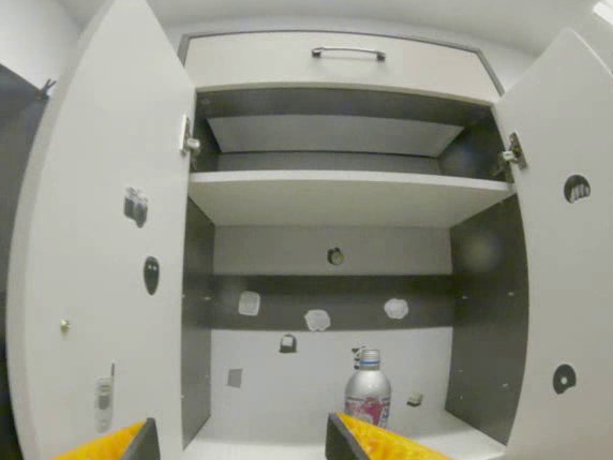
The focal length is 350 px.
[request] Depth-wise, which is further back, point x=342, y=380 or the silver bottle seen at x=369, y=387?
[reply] Depth comparison of point x=342, y=380 and the silver bottle seen at x=369, y=387: the farther is point x=342, y=380.
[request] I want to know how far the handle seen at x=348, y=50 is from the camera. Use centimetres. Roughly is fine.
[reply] The handle seen at x=348, y=50 appears at a camera distance of 48 cm.
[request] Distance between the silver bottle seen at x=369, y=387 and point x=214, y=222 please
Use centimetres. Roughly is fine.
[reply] The vector from the silver bottle seen at x=369, y=387 to point x=214, y=222 has a length of 42 cm.
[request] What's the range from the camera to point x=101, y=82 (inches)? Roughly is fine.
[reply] Relative to the camera, point x=101, y=82 sits at a depth of 7 in.
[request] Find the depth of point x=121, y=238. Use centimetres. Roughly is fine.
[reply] In this image, the depth of point x=121, y=238 is roughly 23 cm.
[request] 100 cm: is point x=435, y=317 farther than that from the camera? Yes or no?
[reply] no
